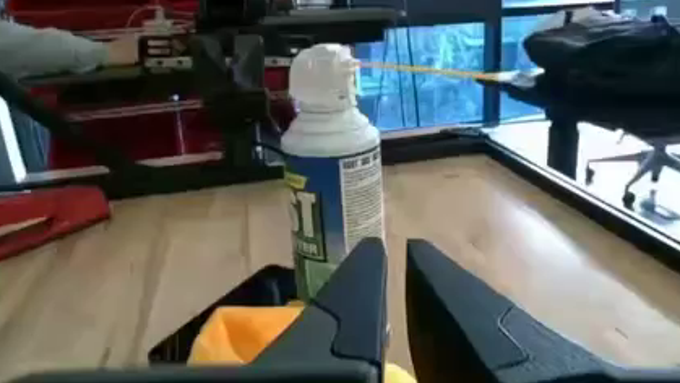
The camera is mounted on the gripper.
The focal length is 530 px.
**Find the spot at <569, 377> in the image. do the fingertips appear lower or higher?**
higher

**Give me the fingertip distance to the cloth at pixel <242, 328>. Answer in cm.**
~24.9 centimetres

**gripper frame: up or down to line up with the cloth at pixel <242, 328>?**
down

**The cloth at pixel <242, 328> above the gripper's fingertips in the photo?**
no

